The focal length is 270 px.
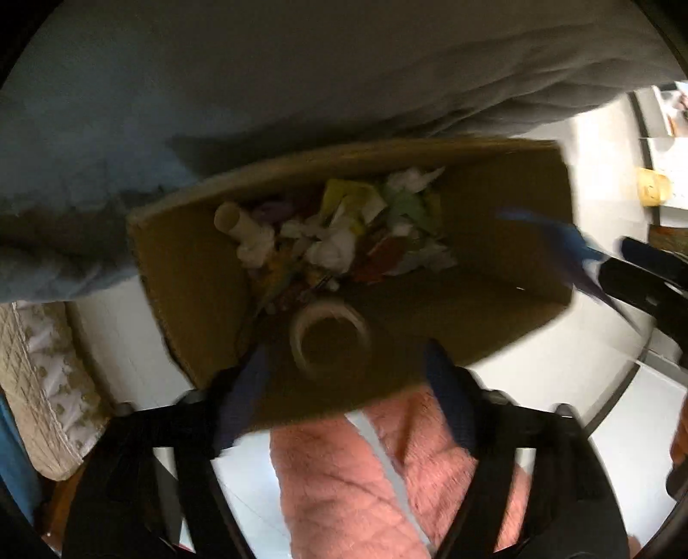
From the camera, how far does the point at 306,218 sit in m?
0.40

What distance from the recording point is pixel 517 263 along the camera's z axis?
0.31 m

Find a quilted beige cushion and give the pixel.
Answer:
(39,387)

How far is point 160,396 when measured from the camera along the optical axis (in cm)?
53.2

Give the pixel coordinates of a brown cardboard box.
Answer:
[181, 301]

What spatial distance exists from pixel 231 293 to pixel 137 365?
494 millimetres

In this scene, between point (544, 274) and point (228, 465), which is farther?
point (228, 465)

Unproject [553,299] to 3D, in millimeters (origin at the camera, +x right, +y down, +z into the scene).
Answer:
(255, 25, 251)

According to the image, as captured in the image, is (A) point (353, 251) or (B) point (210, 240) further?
(A) point (353, 251)

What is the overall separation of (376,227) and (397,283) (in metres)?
0.10

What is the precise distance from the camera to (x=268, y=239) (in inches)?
15.24

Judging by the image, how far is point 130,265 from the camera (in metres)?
0.29

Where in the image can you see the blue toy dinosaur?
(559, 241)

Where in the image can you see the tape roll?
(329, 340)

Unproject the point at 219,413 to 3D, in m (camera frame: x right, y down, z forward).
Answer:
(-0.040, 0.043, 0.070)

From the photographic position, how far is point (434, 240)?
0.45m

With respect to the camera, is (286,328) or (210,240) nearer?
(210,240)

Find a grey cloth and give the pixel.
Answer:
(344, 65)

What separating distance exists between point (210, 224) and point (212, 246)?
27 mm

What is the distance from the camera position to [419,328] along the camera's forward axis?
291 mm

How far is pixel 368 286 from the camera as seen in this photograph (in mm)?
454

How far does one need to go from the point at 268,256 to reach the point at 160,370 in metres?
0.45
